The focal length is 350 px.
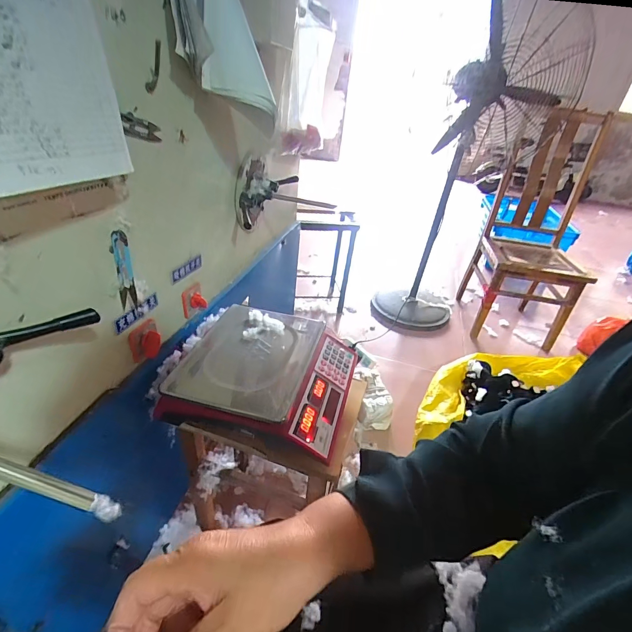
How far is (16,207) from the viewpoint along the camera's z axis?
0.360 metres

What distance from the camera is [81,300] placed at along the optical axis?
0.463 metres

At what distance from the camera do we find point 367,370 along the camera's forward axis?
1327 mm

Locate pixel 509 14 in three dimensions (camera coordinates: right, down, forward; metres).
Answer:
(0.638, -0.998, 1.163)

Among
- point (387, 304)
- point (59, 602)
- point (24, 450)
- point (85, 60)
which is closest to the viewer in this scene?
point (85, 60)

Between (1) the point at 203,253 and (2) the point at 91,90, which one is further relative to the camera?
(1) the point at 203,253

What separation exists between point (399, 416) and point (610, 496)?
3.851 ft

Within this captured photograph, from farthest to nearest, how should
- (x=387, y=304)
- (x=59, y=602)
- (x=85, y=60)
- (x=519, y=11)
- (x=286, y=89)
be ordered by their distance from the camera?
1. (x=387, y=304)
2. (x=519, y=11)
3. (x=286, y=89)
4. (x=59, y=602)
5. (x=85, y=60)

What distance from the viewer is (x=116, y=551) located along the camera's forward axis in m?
0.631

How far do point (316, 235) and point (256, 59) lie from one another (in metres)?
1.584

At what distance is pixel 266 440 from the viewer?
1.986 feet

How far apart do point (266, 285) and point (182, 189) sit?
1229 mm

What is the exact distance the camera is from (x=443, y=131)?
53.70 inches

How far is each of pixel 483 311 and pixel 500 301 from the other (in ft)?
1.568

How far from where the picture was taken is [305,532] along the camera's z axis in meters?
0.244

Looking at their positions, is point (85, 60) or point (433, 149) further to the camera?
point (433, 149)

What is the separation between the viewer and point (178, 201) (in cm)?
60.9

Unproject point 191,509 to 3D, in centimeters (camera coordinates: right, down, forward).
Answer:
(-32.6, 50.8, 92.2)

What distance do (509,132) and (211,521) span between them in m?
1.713

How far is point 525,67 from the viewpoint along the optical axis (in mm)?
1246

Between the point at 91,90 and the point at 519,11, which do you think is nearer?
the point at 91,90

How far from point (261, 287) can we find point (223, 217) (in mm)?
1079

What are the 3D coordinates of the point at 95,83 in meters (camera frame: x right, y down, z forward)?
(-0.237, -0.250, 0.378)
